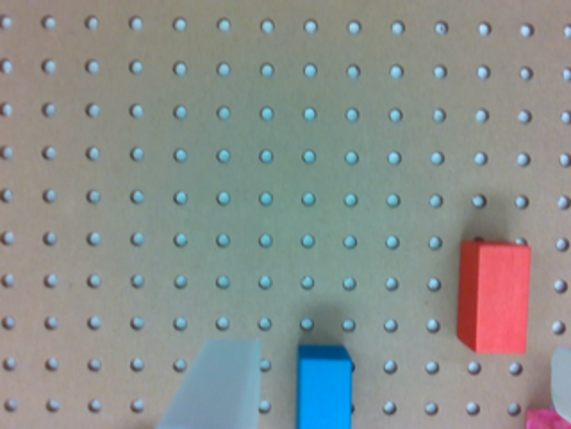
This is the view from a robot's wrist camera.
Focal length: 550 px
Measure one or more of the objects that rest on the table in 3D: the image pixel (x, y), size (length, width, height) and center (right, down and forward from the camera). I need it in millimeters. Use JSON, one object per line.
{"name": "red block", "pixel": [495, 277], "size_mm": [59, 31, 30], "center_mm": [116, 45, 314]}

